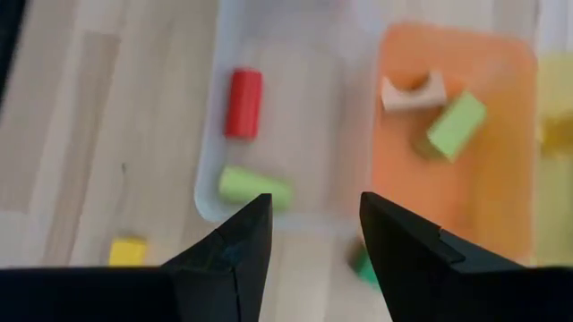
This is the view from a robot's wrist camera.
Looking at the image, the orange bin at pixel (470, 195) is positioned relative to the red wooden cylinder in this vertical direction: down.
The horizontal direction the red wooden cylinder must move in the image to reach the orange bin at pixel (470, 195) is right.
